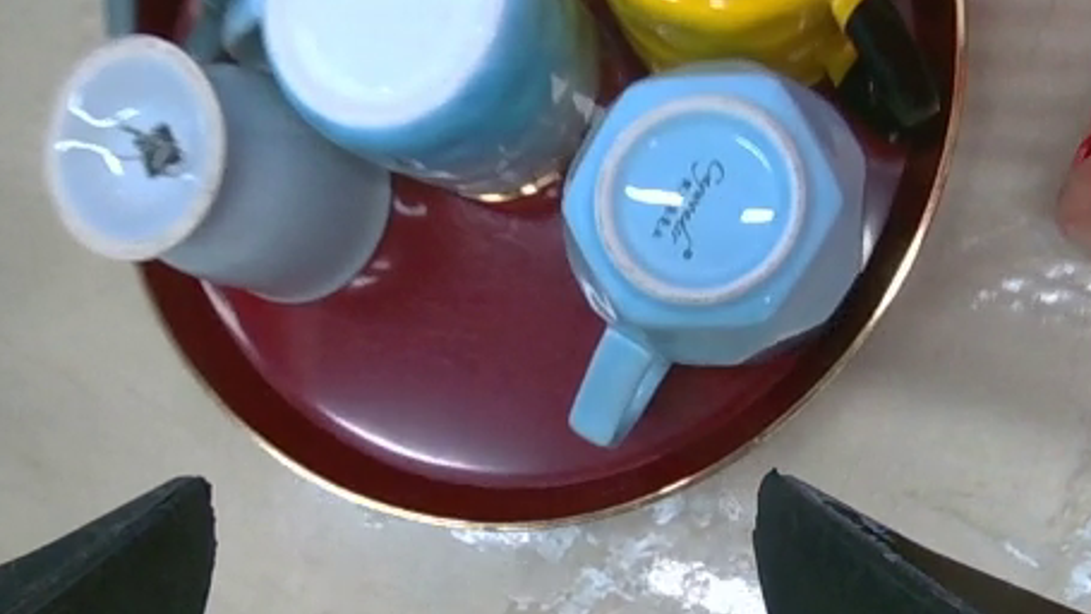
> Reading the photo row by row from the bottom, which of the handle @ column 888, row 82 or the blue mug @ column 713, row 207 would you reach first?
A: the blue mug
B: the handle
A
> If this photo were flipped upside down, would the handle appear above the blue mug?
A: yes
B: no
B
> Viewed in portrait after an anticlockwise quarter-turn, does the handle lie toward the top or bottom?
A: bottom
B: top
B
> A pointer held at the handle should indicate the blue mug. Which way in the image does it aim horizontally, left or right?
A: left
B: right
A
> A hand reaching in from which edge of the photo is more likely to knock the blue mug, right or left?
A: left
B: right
B
